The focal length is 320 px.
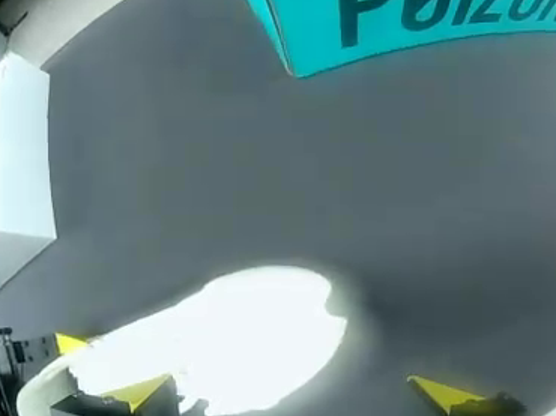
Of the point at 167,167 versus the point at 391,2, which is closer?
the point at 391,2

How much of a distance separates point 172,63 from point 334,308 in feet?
1.019

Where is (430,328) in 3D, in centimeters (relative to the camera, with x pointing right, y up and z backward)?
(12.4, -9.4, -22.3)

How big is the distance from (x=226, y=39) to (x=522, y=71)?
323 millimetres

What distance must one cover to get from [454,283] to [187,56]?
35.3 cm

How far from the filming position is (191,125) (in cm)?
30.1

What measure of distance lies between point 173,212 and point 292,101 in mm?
150

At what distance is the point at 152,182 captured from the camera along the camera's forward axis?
29.8 centimetres

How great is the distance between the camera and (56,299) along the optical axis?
11.92 inches

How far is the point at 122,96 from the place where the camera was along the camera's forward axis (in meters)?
0.332

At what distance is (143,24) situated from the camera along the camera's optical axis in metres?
0.356

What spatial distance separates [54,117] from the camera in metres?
0.359

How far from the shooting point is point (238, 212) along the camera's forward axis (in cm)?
27.3

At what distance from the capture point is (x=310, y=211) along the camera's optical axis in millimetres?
261

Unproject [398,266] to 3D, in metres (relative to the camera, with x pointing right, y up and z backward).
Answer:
(0.097, -0.045, -0.238)

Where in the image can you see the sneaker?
[253,338]

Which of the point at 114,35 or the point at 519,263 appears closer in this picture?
the point at 519,263

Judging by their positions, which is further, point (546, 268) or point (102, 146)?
point (102, 146)
